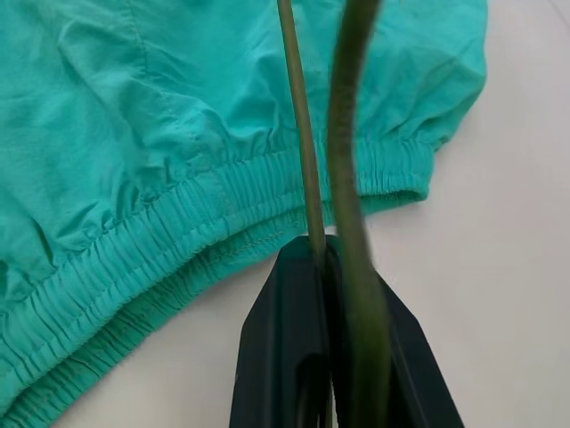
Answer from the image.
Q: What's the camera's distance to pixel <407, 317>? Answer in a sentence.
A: It's about 2.7 in away.
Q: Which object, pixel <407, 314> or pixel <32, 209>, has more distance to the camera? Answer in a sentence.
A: It's pixel <32, 209>.
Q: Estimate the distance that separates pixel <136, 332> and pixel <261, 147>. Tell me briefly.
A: Approximately 3.0 in.
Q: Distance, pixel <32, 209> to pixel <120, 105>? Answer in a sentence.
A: It comes to 1.6 in.
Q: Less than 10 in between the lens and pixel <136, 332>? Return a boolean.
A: true
